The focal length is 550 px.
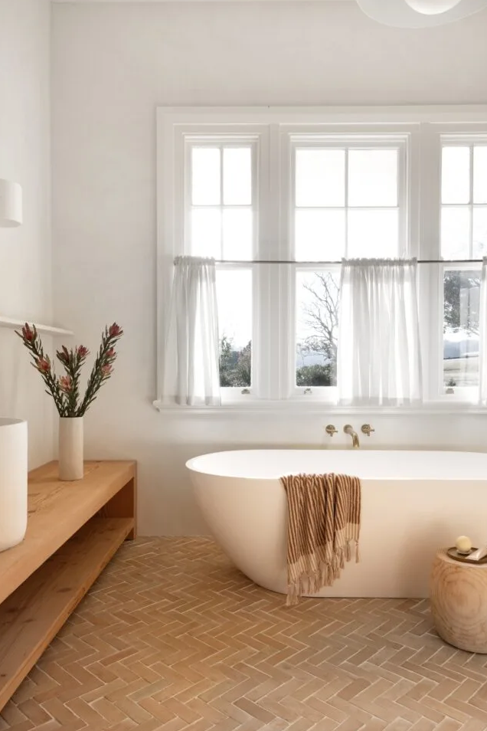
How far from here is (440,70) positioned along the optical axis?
3.48 metres

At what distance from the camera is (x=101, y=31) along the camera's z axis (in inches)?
138

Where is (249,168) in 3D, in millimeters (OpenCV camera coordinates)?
(38, -1285, 3601)

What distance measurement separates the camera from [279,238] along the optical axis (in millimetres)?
3533

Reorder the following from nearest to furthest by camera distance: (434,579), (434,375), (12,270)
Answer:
(434,579), (12,270), (434,375)

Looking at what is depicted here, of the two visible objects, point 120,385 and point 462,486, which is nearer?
point 462,486

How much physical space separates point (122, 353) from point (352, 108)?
213cm

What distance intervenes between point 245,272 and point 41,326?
133cm

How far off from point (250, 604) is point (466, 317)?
7.34 feet

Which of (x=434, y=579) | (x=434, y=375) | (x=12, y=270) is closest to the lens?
(x=434, y=579)

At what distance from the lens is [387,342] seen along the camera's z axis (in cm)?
335

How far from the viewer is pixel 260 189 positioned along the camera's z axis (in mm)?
3531

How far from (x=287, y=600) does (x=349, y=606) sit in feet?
0.99

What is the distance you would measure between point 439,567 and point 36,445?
2.31m

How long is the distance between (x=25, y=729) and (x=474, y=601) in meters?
1.66

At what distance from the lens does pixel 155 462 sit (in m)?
3.55

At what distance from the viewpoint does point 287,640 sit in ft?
7.40

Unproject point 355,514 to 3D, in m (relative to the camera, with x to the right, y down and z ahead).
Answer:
(0.51, 0.68, 2.50)

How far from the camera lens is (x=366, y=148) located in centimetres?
359

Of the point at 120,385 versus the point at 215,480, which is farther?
the point at 120,385

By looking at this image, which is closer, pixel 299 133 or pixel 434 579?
pixel 434 579

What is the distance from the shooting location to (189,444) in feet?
11.6

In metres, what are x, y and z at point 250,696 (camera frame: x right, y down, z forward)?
(0.02, 1.14, 1.87)
